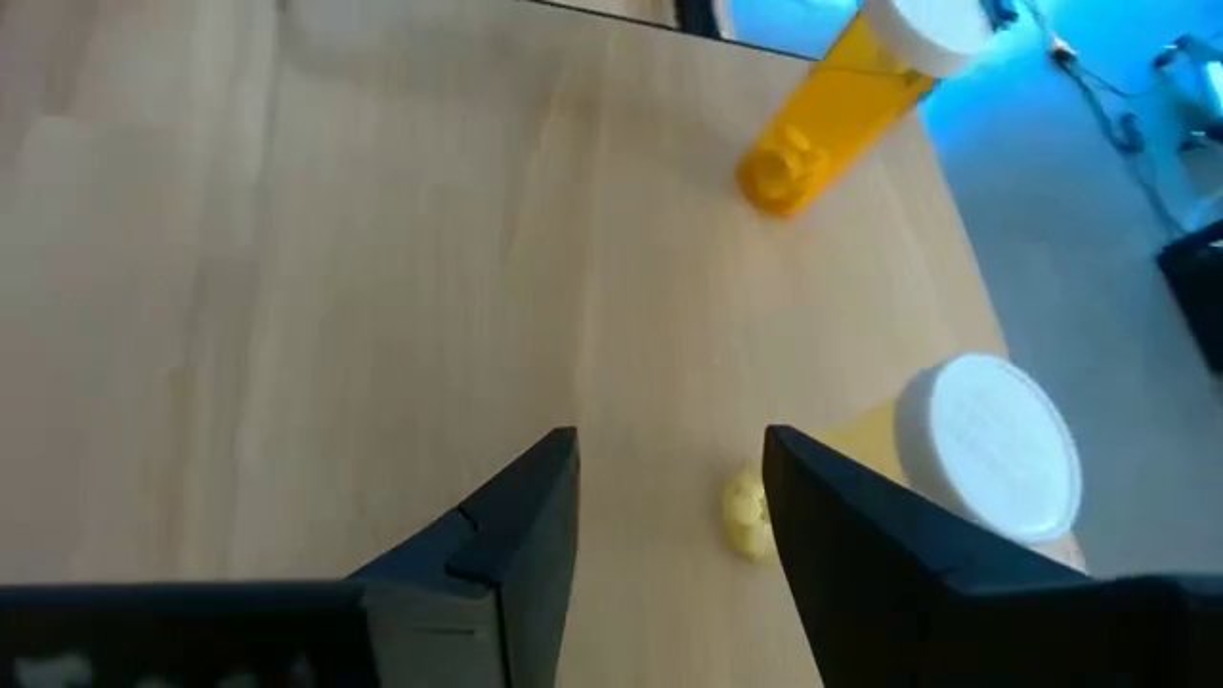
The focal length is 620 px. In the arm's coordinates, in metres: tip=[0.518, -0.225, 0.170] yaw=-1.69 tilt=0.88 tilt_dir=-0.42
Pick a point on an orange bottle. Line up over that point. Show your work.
Orange bottle: at (839, 106)
Spot straight below the gripper: (636, 483)
Gap right in the image ≈ 0.035 m
Gap up in the image ≈ 0.081 m
Image right, in the arm's axes = (cos(yaw), sin(yaw)) = (cos(-1.69), sin(-1.69)) = (-0.119, -0.993)
Image up, in the arm's axes = (-sin(yaw), cos(yaw)) = (0.993, -0.119)
Move = gap right · image right + gap up · image up = 0.035 · (-0.119, -0.993) + 0.081 · (0.993, -0.119) = (0.076, -0.044) m
Target = tip + move = (0.518, -0.225) + (0.076, -0.044) = (0.594, -0.269) m
Length of the move = √(0.076² + (-0.044)²) = 0.088 m
Already lined up (within 0.02 m)? 0.088 ≥ 0.02, so no
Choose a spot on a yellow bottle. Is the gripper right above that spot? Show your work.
Yellow bottle: at (956, 469)
Spot straight below the gripper: (636, 483)
Gap right in the image ≈ 0.020 m
Gap up in the image ≈ -0.012 m, ignoring height (the point only appears above the landing spot because of the viewpoint)
Image right, in the arm's axes = (cos(yaw), sin(yaw)) = (cos(-1.69), sin(-1.69)) = (-0.119, -0.993)
Image up, in the arm's axes = (-sin(yaw), cos(yaw)) = (0.993, -0.119)
Move = gap right · image right + gap up · image up = 0.020 · (-0.119, -0.993) + (-0.012) · (0.993, -0.119) = (-0.014, -0.018) m
Target = tip + move = (0.518, -0.225) + (-0.014, -0.018) = (0.504, -0.243) m
Length of the move = √((-0.014)² + (-0.018)²) = 0.023 m
Lined up (within 0.02 m)? 0.023 ≥ 0.02, so no
